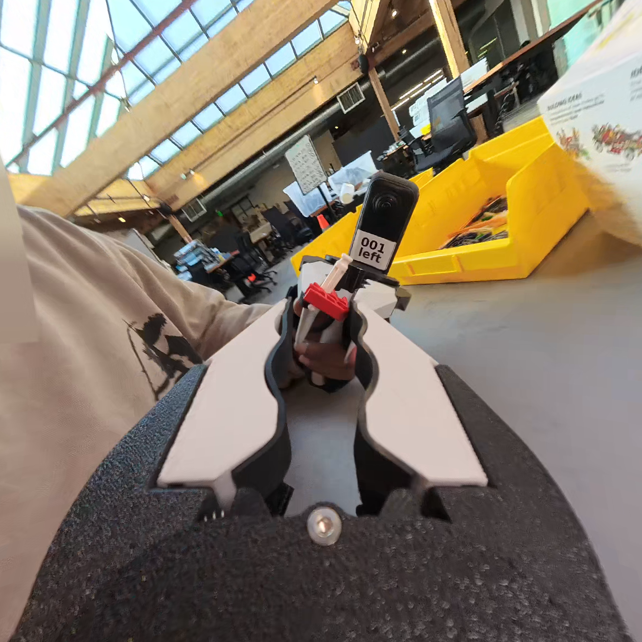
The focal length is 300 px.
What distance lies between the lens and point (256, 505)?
0.056 m

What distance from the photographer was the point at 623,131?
0.216 m

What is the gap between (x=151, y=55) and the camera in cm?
513.0

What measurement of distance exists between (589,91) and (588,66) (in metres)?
0.032

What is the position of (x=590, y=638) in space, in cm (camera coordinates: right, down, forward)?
(3.9, 4.6, 4.0)

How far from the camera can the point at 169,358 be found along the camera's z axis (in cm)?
33.9

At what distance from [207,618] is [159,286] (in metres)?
0.415

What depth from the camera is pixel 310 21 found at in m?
4.158

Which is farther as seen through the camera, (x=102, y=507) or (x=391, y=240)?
(x=391, y=240)

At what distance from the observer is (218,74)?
4.345 m

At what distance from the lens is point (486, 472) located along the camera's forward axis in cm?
6.2

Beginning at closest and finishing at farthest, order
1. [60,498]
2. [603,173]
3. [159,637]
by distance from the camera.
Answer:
1. [159,637]
2. [60,498]
3. [603,173]

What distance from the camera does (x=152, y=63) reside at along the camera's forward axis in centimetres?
520.7

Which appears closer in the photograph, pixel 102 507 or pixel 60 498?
pixel 102 507

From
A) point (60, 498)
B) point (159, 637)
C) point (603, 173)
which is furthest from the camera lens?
point (603, 173)

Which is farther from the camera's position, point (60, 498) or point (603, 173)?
point (603, 173)

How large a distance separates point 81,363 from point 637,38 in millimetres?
472

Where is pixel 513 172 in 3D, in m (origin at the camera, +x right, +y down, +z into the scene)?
(0.321, -0.245, 0.507)

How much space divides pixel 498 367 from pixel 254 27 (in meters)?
5.600

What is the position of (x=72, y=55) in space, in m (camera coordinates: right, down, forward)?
(-3.723, -3.959, 4.750)

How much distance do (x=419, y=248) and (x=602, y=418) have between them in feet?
1.211

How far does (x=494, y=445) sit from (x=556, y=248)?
0.357 m

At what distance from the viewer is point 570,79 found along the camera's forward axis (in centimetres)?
25.3
